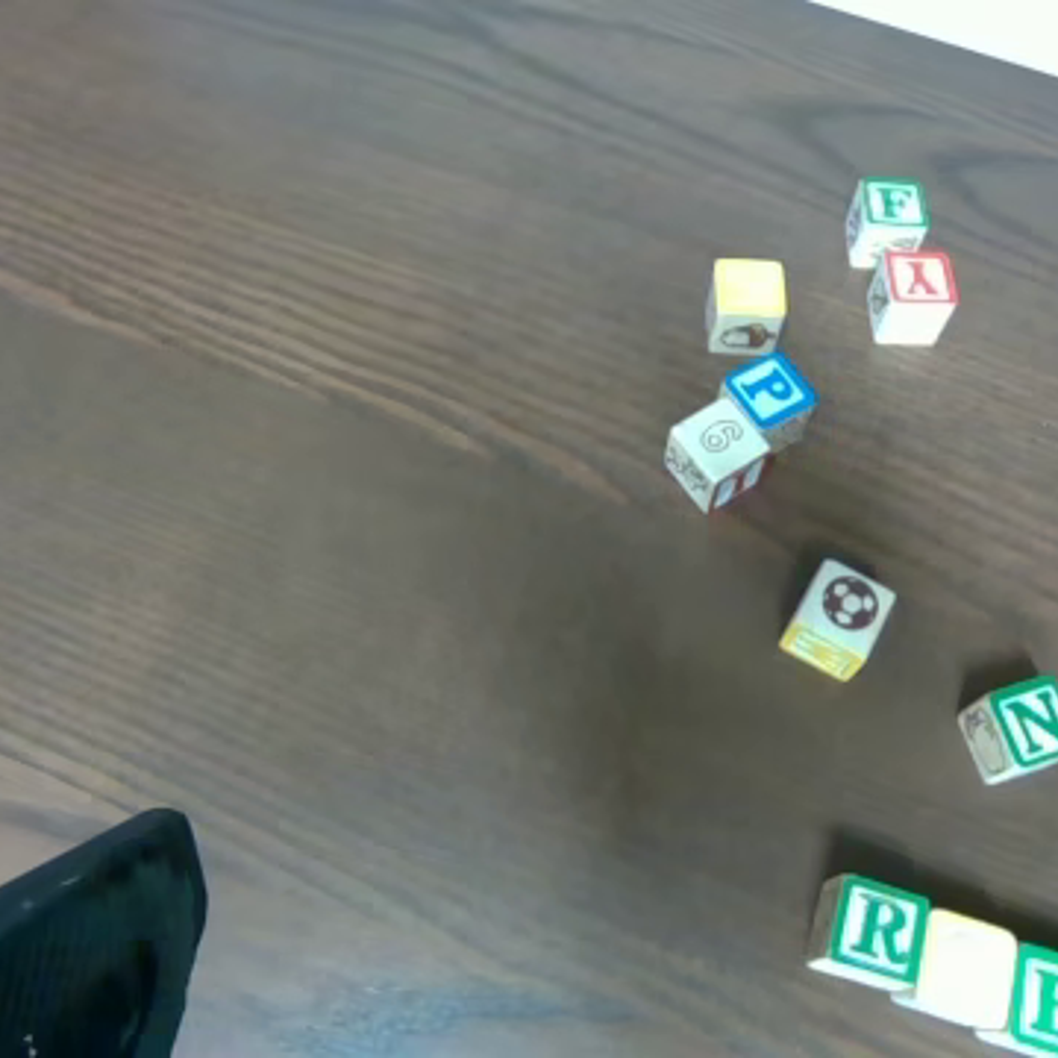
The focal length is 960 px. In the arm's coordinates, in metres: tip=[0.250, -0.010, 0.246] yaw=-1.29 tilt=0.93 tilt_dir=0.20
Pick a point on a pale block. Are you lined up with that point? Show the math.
Pale block: pixel (718, 454)
Going straight down, the gripper lands at: (571, 967)
Gap right in the picture ≈ 0.046 m
Gap up in the picture ≈ 0.186 m
Picture right, in the arm's axes = (cos(yaw), sin(yaw)) = (cos(-1.29), sin(-1.29)) = (0.277, -0.961)
Picture up, in the arm's axes = (-sin(yaw), cos(yaw)) = (0.961, 0.277)
Move = gap right * picture right + gap up * picture up = 0.046 * (0.277, -0.961) + 0.186 * (0.961, 0.277) = (0.191, 0.007) m
New position = tip + move = (0.250, -0.010) + (0.191, 0.007) = (0.441, -0.003) m
Length of the move = sqrt(0.191^2 + 0.007^2) = 0.191 m
Lined up (within 0.02 m)? 0.191 >= 0.02, so no
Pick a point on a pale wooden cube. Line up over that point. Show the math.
Pale wooden cube: pixel (841, 615)
Going straight down, the gripper lands at: (571, 967)
Gap right in the picture ≈ 0.092 m
Gap up in the picture ≈ 0.119 m
Picture right, in the arm's axes = (cos(yaw), sin(yaw)) = (cos(-1.29), sin(-1.29)) = (0.277, -0.961)
Picture up, in the arm's axes = (-sin(yaw), cos(yaw)) = (0.961, 0.277)
Move = gap right * picture right + gap up * picture up = 0.092 * (0.277, -0.961) + 0.119 * (0.961, 0.277) = (0.140, -0.055) m
New position = tip + move = (0.250, -0.010) + (0.140, -0.055) = (0.390, -0.065) m
Length of the move = sqrt(0.140^2 + (-0.055)^2) = 0.150 m
Lined up already (within 0.02 m)? 0.150 >= 0.02, so no
